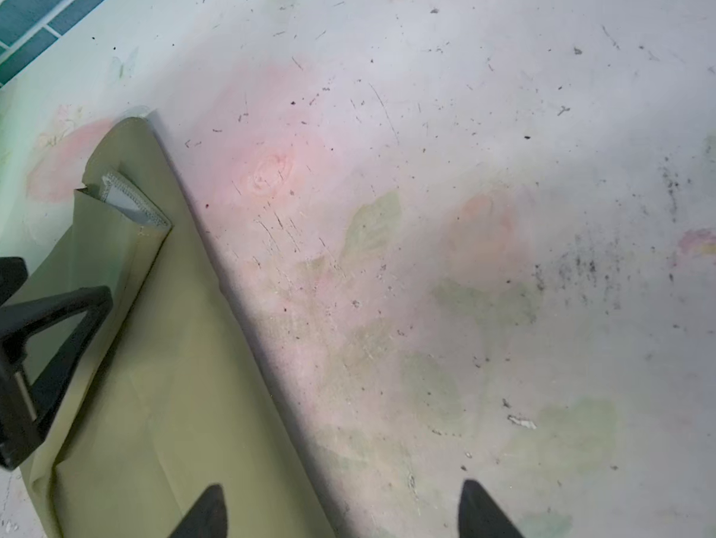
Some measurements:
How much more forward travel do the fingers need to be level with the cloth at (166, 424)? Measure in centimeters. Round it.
13 centimeters
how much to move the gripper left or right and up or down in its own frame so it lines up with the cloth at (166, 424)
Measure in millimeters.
left: 111 millimeters, then down: 119 millimeters
